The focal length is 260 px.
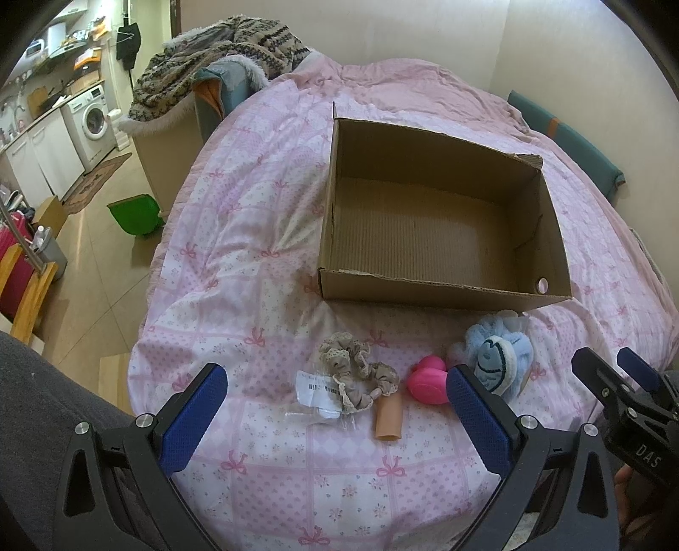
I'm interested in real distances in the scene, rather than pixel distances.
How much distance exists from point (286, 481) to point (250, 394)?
0.290 feet

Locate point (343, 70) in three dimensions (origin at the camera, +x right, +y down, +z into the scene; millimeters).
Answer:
(36, -1223, 1089)

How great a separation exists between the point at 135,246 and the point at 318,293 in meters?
1.14

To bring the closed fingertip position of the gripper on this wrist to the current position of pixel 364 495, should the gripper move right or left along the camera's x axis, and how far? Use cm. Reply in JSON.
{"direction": "right", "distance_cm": 2.2}

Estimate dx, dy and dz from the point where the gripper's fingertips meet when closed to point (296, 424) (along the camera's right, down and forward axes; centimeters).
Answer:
(-3.4, 8.1, 7.0)

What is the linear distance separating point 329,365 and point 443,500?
0.16 metres

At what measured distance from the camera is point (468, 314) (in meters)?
0.28

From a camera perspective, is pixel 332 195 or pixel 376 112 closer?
pixel 332 195

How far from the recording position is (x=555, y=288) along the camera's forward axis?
0.770ft

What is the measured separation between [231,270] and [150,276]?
0.12 meters

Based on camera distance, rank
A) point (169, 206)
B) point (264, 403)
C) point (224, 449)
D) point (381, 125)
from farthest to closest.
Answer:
1. point (169, 206)
2. point (381, 125)
3. point (264, 403)
4. point (224, 449)

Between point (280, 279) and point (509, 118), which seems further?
point (509, 118)

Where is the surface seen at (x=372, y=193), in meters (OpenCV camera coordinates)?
(0.049, -0.130, 0.339)

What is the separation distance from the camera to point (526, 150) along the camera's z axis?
72.7 cm

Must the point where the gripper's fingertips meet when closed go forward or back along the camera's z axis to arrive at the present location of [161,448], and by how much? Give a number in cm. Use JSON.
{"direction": "back", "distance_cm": 7.6}

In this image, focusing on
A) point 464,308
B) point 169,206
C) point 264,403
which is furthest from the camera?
point 169,206

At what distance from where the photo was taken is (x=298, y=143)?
0.47 metres

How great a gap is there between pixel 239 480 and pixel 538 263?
40.9 centimetres

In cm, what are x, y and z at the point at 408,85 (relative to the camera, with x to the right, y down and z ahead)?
(37.8, -107.0, 103.5)

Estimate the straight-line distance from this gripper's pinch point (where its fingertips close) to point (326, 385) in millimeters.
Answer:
99

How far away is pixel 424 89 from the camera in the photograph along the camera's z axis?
1.01 metres

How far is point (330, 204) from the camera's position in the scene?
0.23 meters

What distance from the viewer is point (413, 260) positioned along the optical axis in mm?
311

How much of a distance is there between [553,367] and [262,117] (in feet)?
2.15

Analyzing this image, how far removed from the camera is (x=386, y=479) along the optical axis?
16.7 centimetres

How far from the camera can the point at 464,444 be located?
187 mm

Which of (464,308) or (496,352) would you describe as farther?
(464,308)
